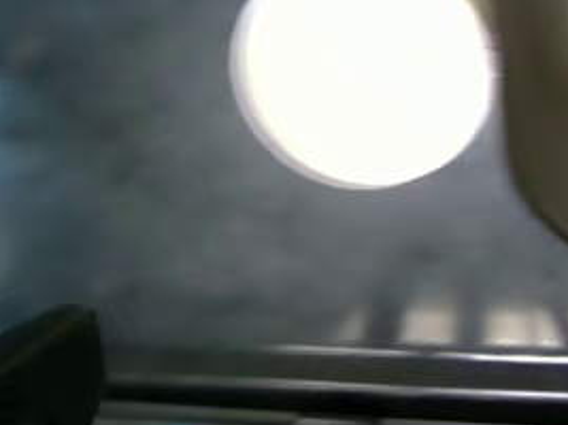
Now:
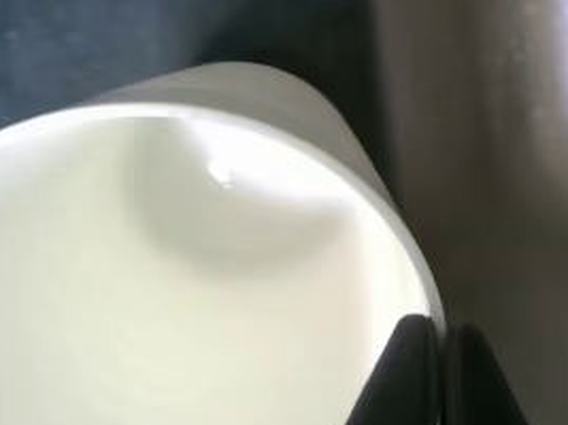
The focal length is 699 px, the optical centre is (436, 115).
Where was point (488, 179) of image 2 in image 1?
[538, 56]
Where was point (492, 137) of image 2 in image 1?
[542, 24]
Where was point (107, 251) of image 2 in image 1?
[363, 13]
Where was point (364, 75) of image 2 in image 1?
out of view
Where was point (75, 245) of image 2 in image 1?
[352, 6]
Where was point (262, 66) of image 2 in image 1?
out of view
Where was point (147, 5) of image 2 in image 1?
out of view
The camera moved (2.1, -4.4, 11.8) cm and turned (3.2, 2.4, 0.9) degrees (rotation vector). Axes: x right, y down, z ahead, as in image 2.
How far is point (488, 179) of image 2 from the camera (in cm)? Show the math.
Same point in image 1: (538, 56)
Lens distortion: small
With the camera's turn undone = (538, 56) rotated by (-3.2, -2.4, -0.9) degrees = (507, 94)
Parallax in y = 94 − 179 = -85 px
Pixels from centre = 94 − 115 = -21 px
Depth = (focal length × move down − pixels from centre × move ahead) ÷ parallax = (699 × (-4.4) − (-21) × 11.8) ÷ (-85) = (-3075.6 − (-247.8)) ÷ (-85) = -2827.8 ÷ (-85) = 33.3 cm
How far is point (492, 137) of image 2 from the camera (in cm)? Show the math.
Same point in image 1: (542, 24)
Lens distortion: small
With the camera's turn undone = (542, 24) rotated by (-3.2, -2.4, -0.9) degrees = (511, 62)
Parallax in y = 62 − 137 = -75 px
Pixels from centre = 62 − 115 = -53 px
Depth = (focal length × move down − pixels from centre × move ahead) ÷ parallax = (699 × (-4.4) − (-53) × 11.8) ÷ (-75) = (-3075.6 − (-625.4)) ÷ (-75) = -2450.2 ÷ (-75) = 32.7 cm
